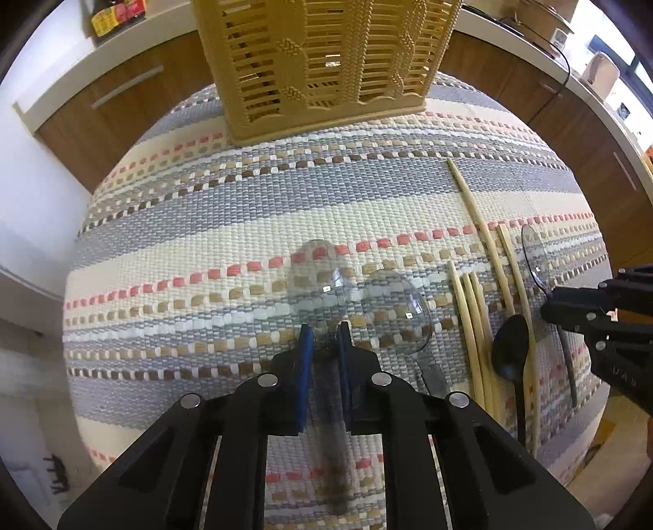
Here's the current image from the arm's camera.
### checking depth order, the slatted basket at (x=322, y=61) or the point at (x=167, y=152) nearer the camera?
the slatted basket at (x=322, y=61)

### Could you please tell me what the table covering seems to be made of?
It seems to be made of woven fabric.

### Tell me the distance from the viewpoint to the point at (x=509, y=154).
18.3 cm

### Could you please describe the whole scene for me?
The view looks across a rounded, cloth-covered table in what looks like a kitchen, with wood-fronted cabinets and pale counters behind it. Several utensils lie on the cloth and a yellowish basket stands at the far side. Black gripper parts are visible at the bottom and at the right edge.

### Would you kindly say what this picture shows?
It shows a table with a striped woven covering, holding chopsticks, spoons and a plastic basket, with black gripper jaws reaching in from the bottom edge.

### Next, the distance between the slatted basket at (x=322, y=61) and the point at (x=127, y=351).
22.2 cm

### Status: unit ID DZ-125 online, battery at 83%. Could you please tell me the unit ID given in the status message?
The unit ID is DZ-125.

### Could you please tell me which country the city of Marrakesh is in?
Marrakesh is in Morocco.

